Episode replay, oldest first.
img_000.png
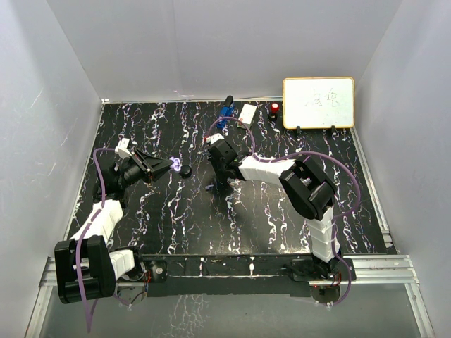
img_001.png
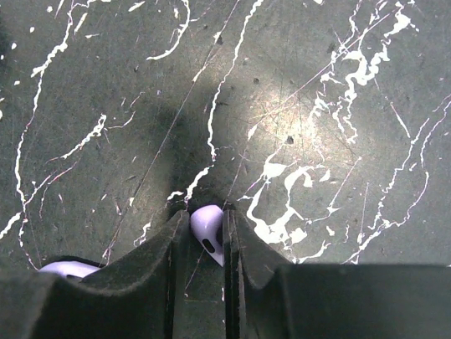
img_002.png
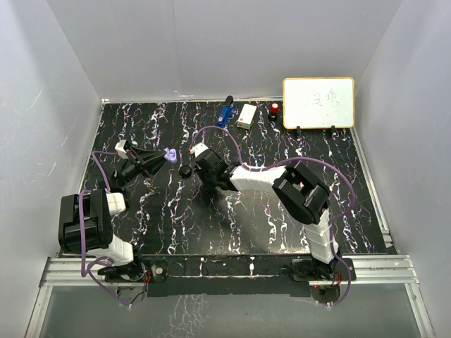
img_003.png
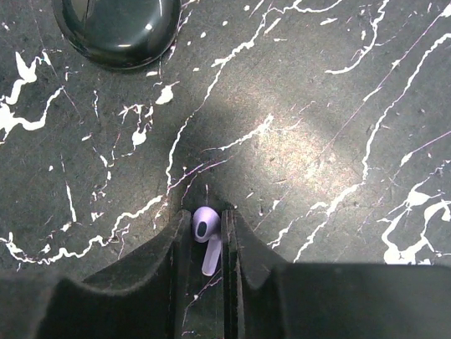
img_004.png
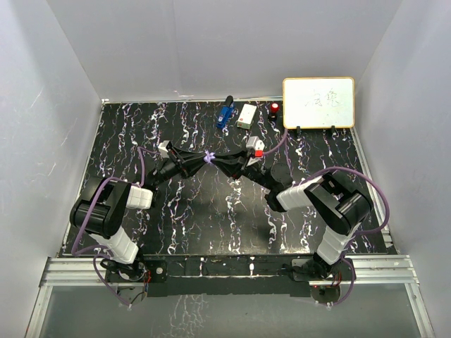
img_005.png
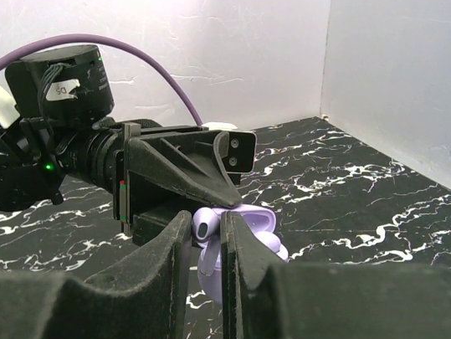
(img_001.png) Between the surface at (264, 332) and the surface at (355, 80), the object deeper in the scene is the surface at (355, 80).
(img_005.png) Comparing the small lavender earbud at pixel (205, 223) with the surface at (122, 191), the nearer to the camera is the small lavender earbud at pixel (205, 223).
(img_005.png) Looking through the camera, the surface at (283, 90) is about 787 mm away.
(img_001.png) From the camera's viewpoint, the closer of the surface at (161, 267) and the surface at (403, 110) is the surface at (161, 267).
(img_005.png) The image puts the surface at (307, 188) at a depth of 548 mm.
